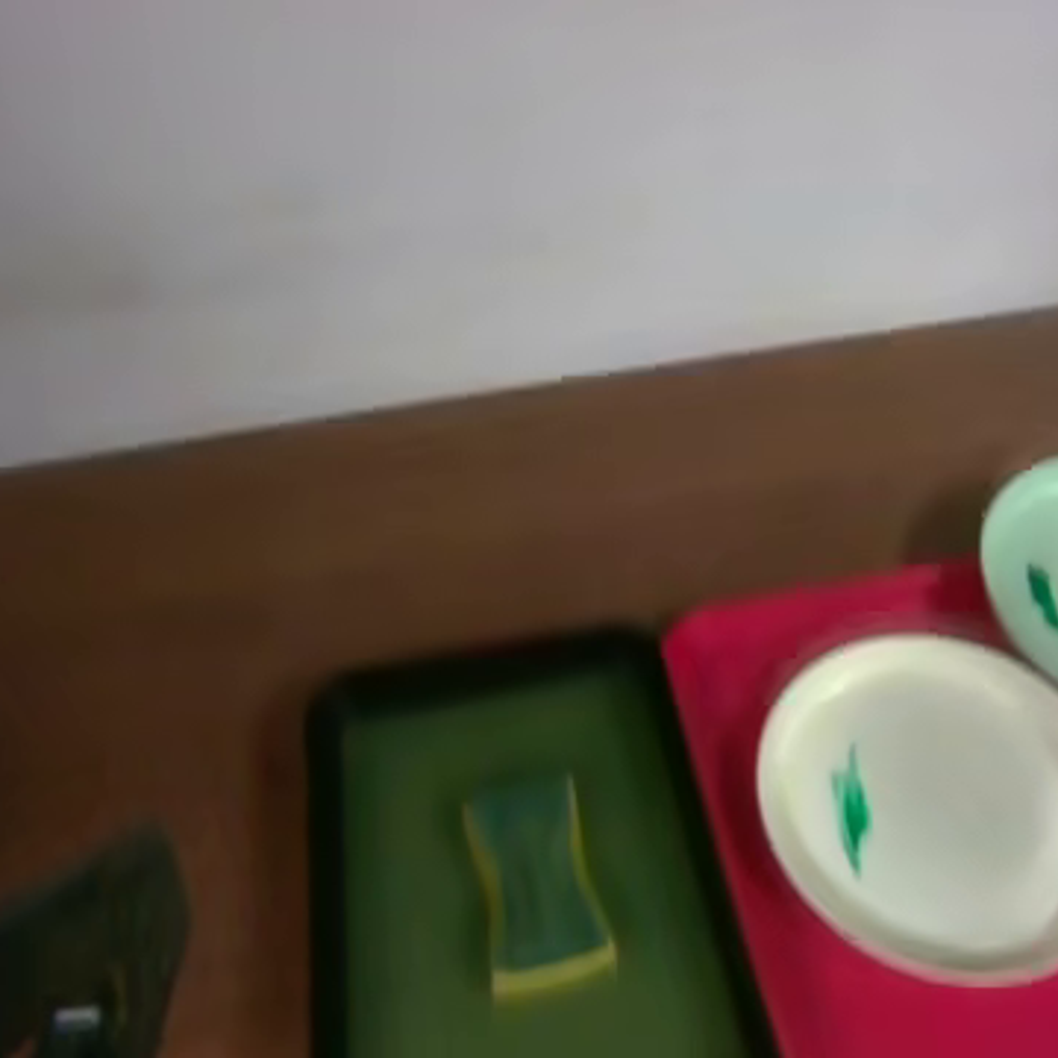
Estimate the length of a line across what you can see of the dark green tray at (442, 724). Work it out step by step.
Real size ≈ 19.2 cm
Edges: (312, 850), (709, 842)
Apparent size = √((709 − 312)² + (850 − 842)²) = 397 px
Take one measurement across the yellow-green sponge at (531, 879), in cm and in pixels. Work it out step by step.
Real size ≈ 9.8 cm
Edges: (508, 786), (558, 986)
Apparent size = √((558 − 508)² + (986 − 786)²) = 206 px
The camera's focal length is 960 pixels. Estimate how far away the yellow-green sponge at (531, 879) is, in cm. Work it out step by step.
Distance from the camera = focal length × real size / apparent size = 960 × 9.8 / 206 = 45.7 cm
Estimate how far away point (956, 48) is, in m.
0.615
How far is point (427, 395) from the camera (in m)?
0.713
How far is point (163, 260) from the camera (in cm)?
58.9
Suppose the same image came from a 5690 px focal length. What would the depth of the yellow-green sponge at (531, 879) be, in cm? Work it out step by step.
Distance from the camera = focal length × real size / apparent size = 5690 × 9.8 / 206 = 270.7 cm
